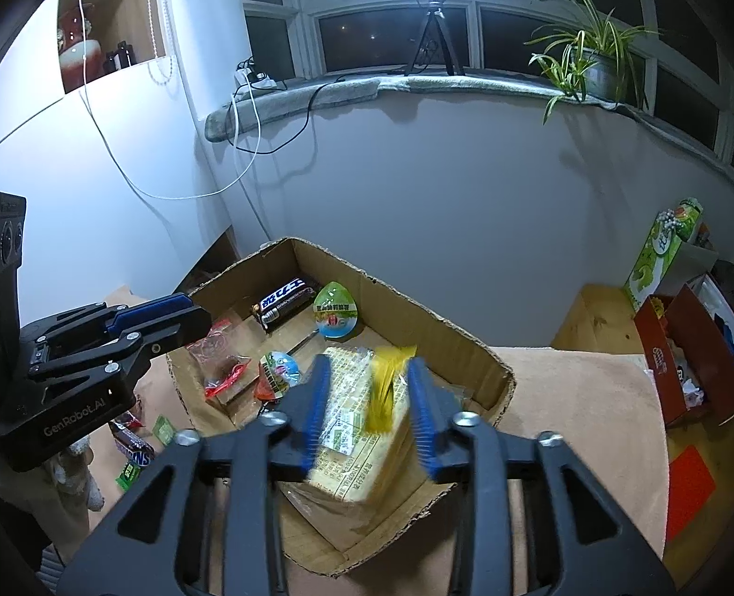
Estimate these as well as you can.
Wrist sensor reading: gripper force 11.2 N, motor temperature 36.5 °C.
Q: What is the true 3D distance from the spot at pixel (283,302) to the open cardboard box at pixel (411,305), in mm? Format: JSON
A: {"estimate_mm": 134}
Q: So how far away from us is the spot at pixel (317,390) in this picture, in mm? Format: JSON
A: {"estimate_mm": 95}
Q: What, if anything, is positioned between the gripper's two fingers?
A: A blurry, bright yellow item is positioned between the gripper's fingers.
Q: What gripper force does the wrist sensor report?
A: The wrist sensor reports a gripper force of 11.2 N.
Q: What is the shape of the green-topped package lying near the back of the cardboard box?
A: It has a rounded, egg-like shape that narrows towards the top.
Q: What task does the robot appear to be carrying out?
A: The robot appears to be moving packaged items into or out of a cardboard box.
